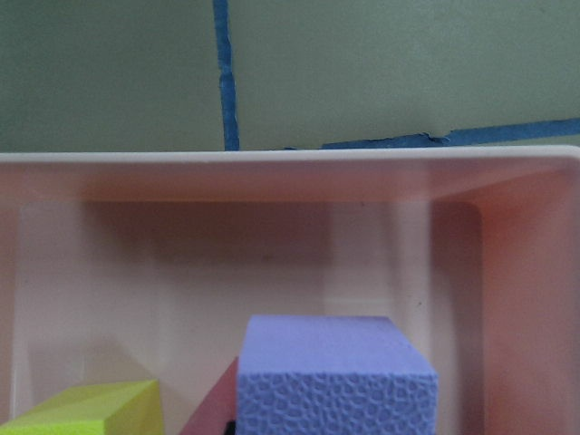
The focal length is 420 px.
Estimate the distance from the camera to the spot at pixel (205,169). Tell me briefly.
Estimated at 18.0 centimetres.
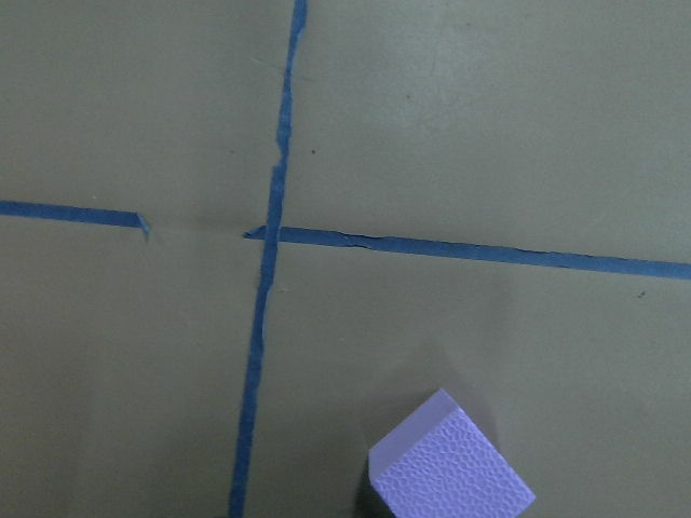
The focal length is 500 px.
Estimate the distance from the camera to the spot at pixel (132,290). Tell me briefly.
Estimated at 33.0 centimetres.
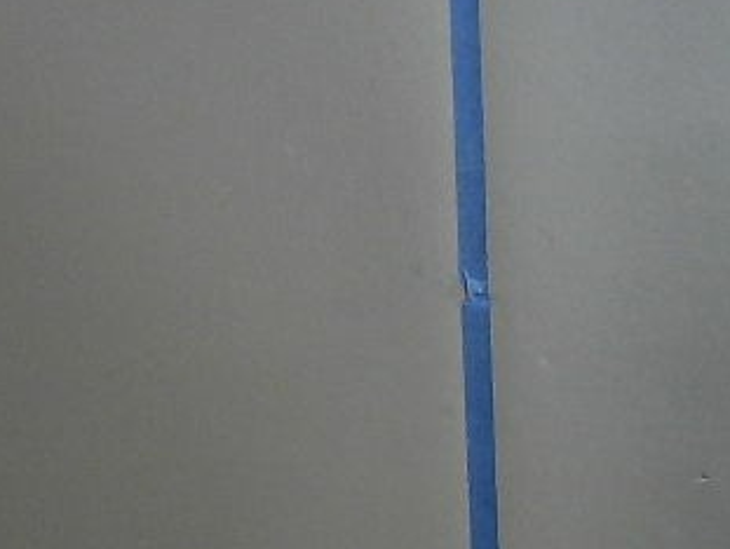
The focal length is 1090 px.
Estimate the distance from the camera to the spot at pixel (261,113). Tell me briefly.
Estimated at 38.0 centimetres.
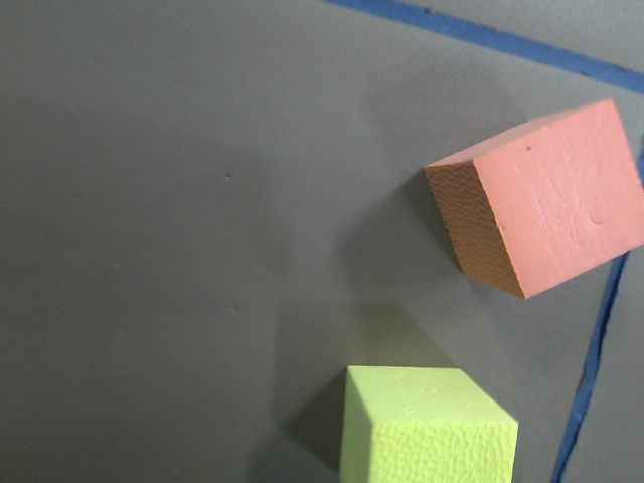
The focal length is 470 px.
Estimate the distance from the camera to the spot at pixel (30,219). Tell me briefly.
Estimated at 21.6 centimetres.
